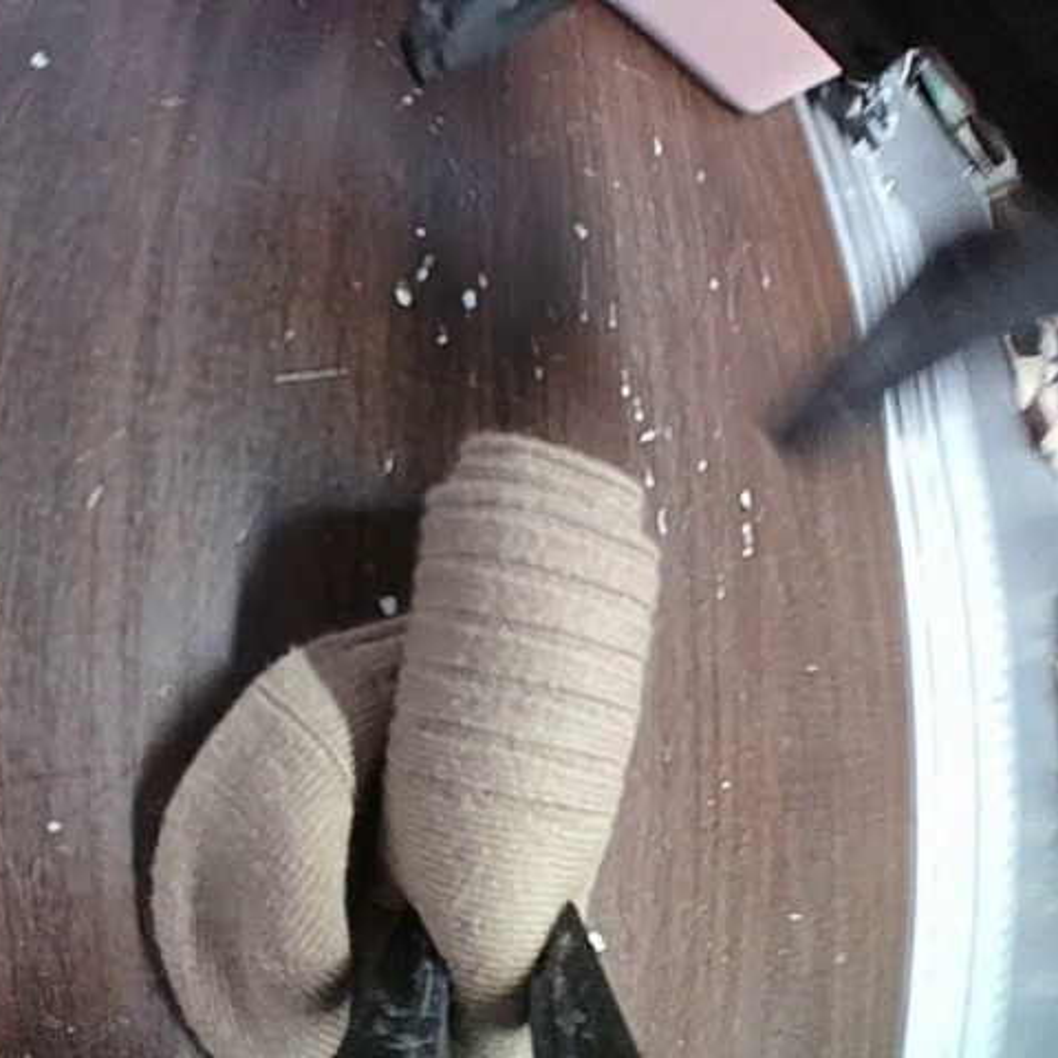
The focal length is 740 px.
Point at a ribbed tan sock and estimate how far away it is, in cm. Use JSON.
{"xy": [508, 739], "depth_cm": 7.9}
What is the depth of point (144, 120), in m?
0.100
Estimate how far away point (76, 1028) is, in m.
0.071
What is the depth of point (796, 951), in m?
0.158
